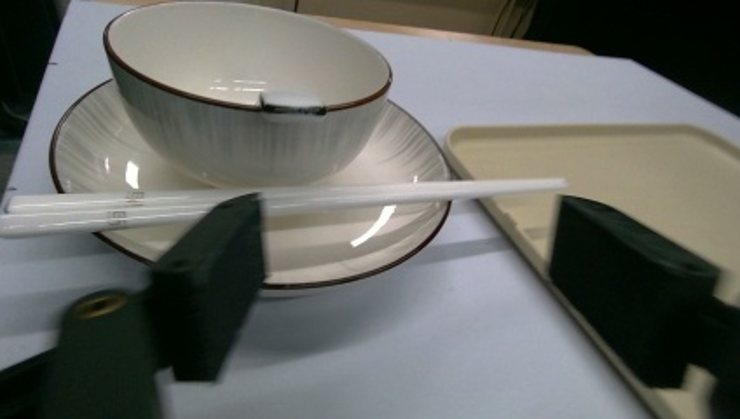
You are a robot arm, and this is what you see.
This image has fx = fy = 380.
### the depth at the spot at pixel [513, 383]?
158 millimeters

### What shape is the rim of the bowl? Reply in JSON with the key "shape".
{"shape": "round"}

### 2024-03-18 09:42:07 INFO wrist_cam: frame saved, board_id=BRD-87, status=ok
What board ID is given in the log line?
The board ID in the log line is BRD-87.

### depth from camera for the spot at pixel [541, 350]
173 millimeters

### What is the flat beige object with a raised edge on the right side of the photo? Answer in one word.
Tray

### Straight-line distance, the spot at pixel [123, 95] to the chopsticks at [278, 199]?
66 millimeters

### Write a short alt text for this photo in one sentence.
A robot gripper reaches toward white chopsticks in front of a bowl on a plate, with a beige tray to the right.

